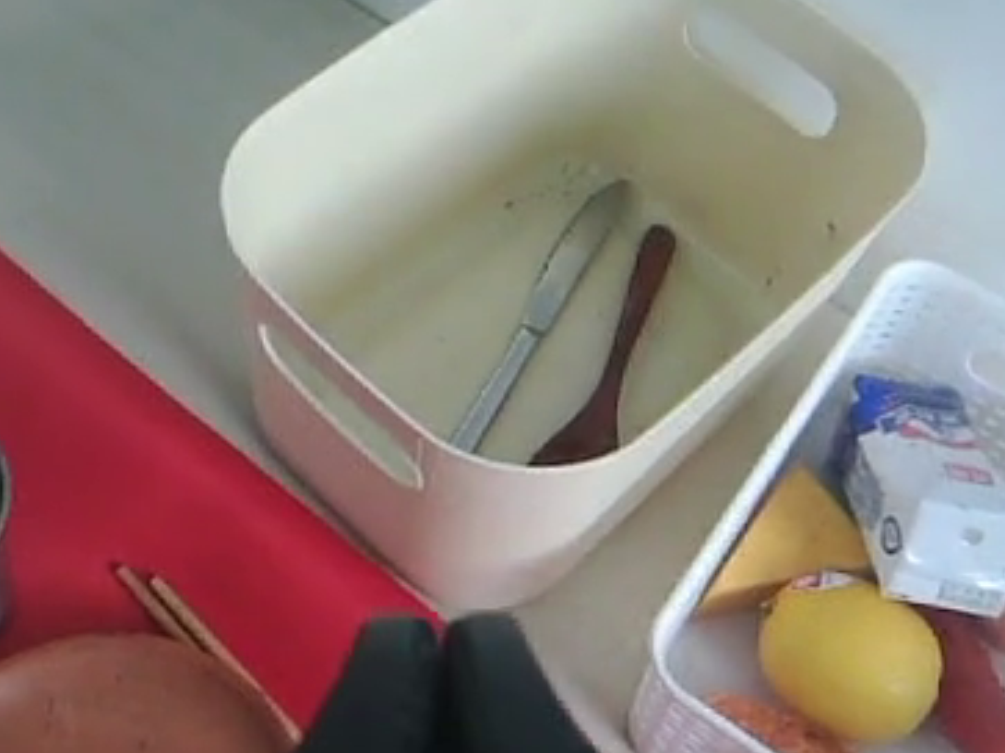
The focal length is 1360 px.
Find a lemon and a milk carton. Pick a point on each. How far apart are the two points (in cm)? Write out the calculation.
Lemon: at (854, 654), depth ≈ 49.0 cm
Milk carton: at (945, 521), depth ≈ 48.5 cm
Offset across the image ≈ 5.7 cm
Depth offset = 49.0 - 48.5 = 0.5 cm
Straight-line distance = √(offset across the image² + depth offset²) = √(5.7² + 0.5²) = 5.7 cm
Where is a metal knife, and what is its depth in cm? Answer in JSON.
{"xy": [588, 225], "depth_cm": 64.8}
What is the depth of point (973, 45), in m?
0.505
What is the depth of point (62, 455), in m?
0.555
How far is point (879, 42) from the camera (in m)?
0.533
